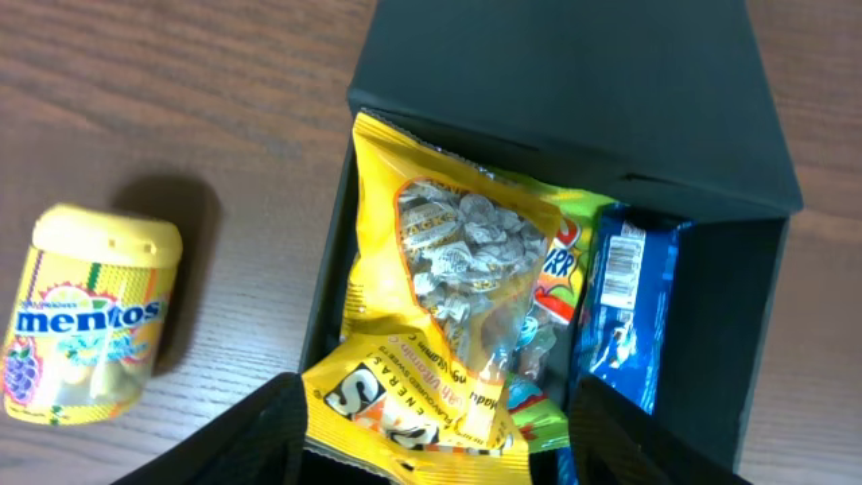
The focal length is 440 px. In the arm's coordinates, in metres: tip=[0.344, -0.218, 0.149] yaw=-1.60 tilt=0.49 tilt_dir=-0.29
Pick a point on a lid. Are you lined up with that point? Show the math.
Lid: pixel (78, 233)
Spot straight below the gripper: (404, 327)
Gap right in the image ~ -0.135 m
Gap up in the image ~ 0.038 m
Image right, in the arm's axes = (cos(yaw), sin(yaw)) = (cos(-1.60), sin(-1.60)) = (-0.029, -1.000)
Image up, in the arm's axes = (-sin(yaw), cos(yaw)) = (1.000, -0.029)
Move = gap right * image right + gap up * image up = -0.135 * (-0.029, -1.000) + 0.038 * (1.000, -0.029) = (0.042, 0.134) m
Goal = tip + move = (0.344, -0.218) + (0.042, 0.134) = (0.386, -0.084) m
Distance to move = sqrt(0.042**2 + 0.134**2) = 0.140 m
Lined up (within 0.02 m)? 0.140 >= 0.02, so no
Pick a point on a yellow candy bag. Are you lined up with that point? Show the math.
Yellow candy bag: pixel (455, 231)
Spot straight below the gripper: (404, 327)
Gap right in the image ~ 0.021 m
Gap up in the image ~ 0.040 m
Image right, in the arm's axes = (cos(yaw), sin(yaw)) = (cos(-1.60), sin(-1.60)) = (-0.029, -1.000)
Image up, in the arm's axes = (-sin(yaw), cos(yaw)) = (1.000, -0.029)
Move = gap right * image right + gap up * image up = 0.021 * (-0.029, -1.000) + 0.040 * (1.000, -0.029) = (0.039, -0.022) m
Goal = tip + move = (0.344, -0.218) + (0.039, -0.022) = (0.383, -0.240) m
Distance to move = sqrt(0.039**2 + (-0.022)**2) = 0.045 m
Lined up (within 0.02 m)? 0.045 >= 0.02, so no
